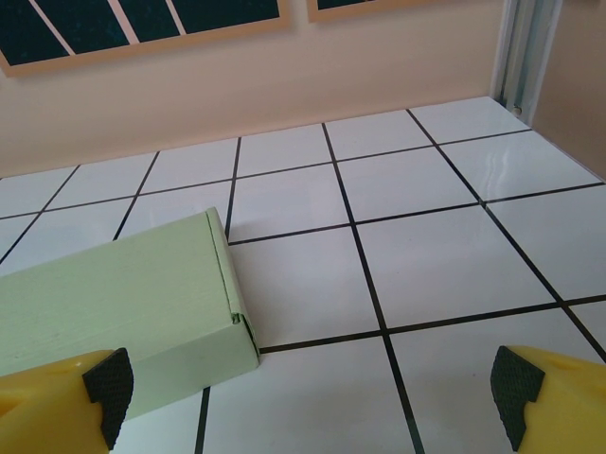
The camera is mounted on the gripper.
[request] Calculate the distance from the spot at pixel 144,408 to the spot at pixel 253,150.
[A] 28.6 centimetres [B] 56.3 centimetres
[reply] A
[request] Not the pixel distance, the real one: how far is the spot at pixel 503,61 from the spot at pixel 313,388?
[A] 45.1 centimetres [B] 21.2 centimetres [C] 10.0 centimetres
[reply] A
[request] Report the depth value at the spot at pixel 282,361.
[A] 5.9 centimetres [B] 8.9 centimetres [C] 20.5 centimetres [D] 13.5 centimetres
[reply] C
